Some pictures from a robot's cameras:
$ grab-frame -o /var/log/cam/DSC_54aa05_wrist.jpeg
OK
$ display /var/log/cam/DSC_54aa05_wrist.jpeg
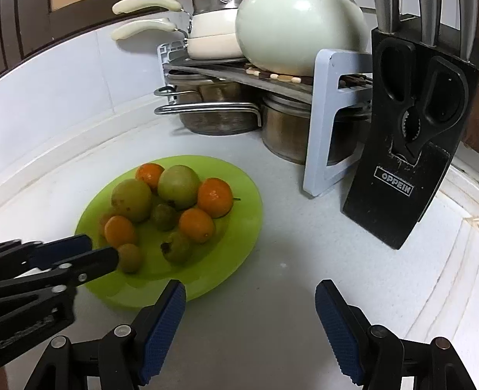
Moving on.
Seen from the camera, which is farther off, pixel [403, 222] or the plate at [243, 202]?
the plate at [243, 202]

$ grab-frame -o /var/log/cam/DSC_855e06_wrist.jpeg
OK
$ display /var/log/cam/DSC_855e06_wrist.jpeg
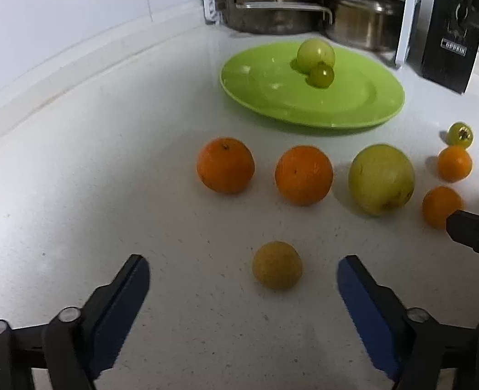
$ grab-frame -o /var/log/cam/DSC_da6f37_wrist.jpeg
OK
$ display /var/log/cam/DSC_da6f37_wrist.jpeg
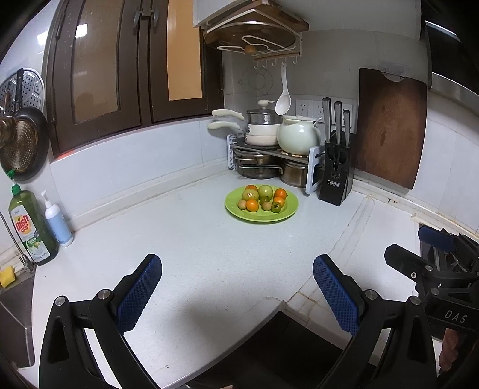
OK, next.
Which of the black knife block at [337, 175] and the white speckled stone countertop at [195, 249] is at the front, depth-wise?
the white speckled stone countertop

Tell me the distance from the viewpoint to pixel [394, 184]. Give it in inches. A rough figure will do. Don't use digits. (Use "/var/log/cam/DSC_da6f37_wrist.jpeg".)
twenty inches

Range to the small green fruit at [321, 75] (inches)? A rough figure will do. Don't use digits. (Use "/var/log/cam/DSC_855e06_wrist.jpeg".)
twelve inches

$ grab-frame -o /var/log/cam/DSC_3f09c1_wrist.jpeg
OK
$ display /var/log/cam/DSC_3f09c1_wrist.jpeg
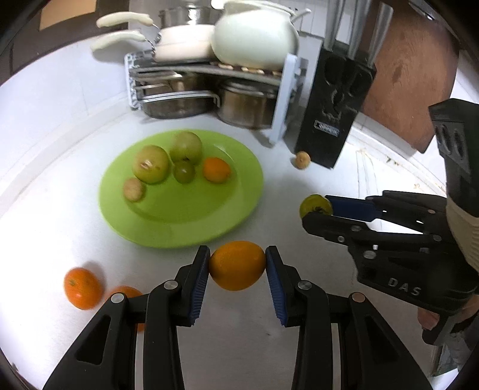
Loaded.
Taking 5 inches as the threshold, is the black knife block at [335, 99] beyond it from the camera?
yes

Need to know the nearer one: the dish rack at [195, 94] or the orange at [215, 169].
the orange

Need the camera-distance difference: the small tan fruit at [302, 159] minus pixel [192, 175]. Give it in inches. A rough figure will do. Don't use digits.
two inches

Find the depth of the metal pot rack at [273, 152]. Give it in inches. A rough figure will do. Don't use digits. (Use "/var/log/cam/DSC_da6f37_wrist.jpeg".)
twenty-five inches

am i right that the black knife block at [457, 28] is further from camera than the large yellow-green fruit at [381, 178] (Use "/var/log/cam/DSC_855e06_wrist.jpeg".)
yes

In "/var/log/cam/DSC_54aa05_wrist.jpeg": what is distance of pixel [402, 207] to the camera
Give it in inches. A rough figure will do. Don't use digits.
seven inches

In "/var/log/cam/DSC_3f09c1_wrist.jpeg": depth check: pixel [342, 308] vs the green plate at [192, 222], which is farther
the green plate at [192, 222]

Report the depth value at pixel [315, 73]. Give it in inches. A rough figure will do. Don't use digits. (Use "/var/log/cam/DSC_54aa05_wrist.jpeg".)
seven inches

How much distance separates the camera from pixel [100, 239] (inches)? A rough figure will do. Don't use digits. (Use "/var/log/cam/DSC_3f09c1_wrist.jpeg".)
seven inches

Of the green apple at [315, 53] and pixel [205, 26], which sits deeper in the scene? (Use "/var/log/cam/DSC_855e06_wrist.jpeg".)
pixel [205, 26]

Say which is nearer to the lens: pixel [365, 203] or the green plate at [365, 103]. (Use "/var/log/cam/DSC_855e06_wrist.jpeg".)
pixel [365, 203]

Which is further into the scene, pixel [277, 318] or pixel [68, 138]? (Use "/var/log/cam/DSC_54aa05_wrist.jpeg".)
pixel [68, 138]

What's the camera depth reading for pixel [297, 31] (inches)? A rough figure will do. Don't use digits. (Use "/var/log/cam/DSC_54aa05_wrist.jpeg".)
seven inches

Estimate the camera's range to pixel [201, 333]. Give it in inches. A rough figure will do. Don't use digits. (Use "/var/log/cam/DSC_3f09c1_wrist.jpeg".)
five inches

